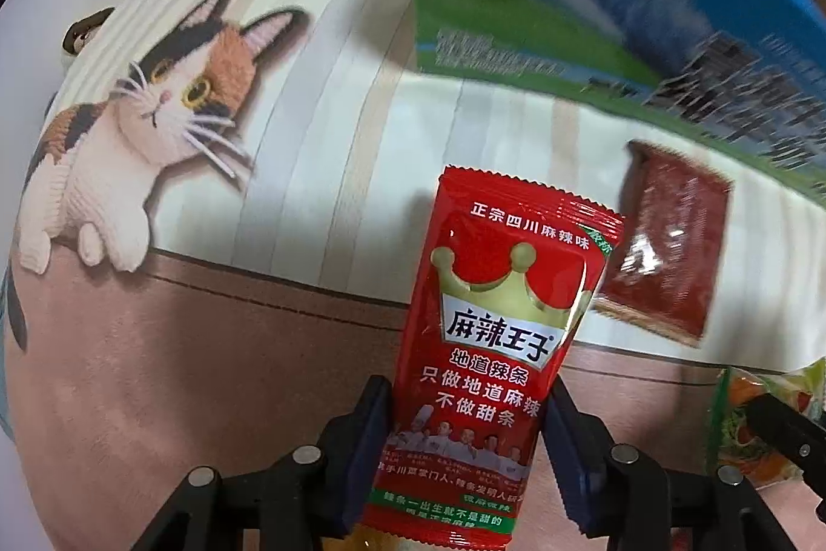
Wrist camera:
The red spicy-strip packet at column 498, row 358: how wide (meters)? 0.046 m
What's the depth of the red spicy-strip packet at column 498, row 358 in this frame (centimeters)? 10.3 cm
